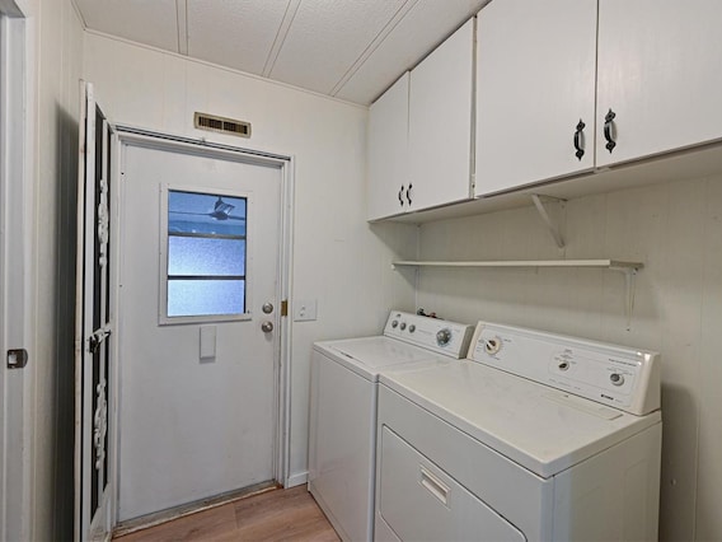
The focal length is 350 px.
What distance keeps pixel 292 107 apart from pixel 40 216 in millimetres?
1382

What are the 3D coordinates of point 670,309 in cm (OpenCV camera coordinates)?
(106, 13, 116)

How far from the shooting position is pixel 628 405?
1049 millimetres

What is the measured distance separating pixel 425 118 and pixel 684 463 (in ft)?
5.50

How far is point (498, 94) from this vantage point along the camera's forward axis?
1309 mm

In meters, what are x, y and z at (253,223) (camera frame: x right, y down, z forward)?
(-0.62, -0.28, 2.07)

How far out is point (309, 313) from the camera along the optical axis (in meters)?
2.15

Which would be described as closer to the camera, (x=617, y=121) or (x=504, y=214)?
(x=617, y=121)

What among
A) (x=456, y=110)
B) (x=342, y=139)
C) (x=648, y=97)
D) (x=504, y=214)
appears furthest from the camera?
(x=342, y=139)

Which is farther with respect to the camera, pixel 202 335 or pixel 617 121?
pixel 202 335

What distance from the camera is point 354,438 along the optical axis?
159 centimetres

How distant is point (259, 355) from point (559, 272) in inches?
65.3

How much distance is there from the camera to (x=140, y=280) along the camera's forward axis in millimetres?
1844

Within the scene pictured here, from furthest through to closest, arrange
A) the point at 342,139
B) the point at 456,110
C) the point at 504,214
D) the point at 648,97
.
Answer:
the point at 342,139 > the point at 504,214 > the point at 456,110 > the point at 648,97

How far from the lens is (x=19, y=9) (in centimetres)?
100

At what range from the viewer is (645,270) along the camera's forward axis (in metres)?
1.22

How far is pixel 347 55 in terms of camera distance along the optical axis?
1763 millimetres

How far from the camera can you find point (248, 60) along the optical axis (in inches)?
72.9

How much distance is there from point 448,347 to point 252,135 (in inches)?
62.1

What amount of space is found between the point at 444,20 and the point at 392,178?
76cm

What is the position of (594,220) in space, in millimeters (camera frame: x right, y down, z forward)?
(940, -202, 1380)

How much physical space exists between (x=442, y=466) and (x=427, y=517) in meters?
0.20

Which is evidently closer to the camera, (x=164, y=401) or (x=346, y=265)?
(x=164, y=401)
